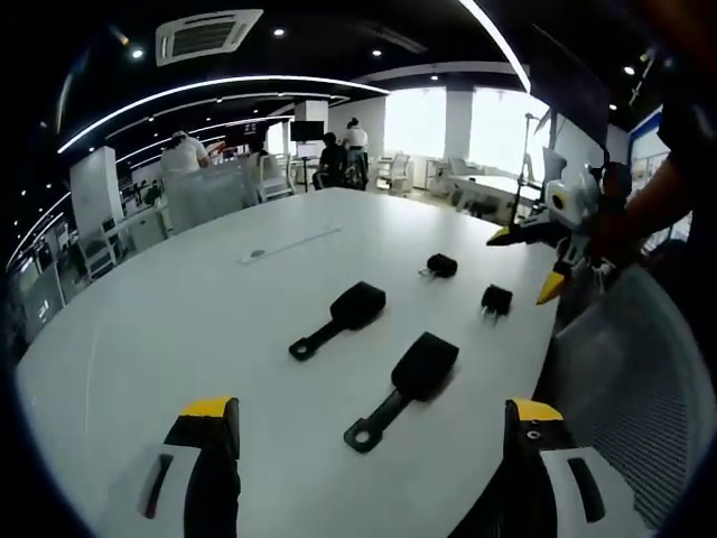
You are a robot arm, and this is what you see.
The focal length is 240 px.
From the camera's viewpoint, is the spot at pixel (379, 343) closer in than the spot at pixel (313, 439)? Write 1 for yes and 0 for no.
0
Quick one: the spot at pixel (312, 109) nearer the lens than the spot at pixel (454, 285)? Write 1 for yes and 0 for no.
0
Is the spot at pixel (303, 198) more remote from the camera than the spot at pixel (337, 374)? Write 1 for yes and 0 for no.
1
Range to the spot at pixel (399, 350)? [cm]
28.9 centimetres.
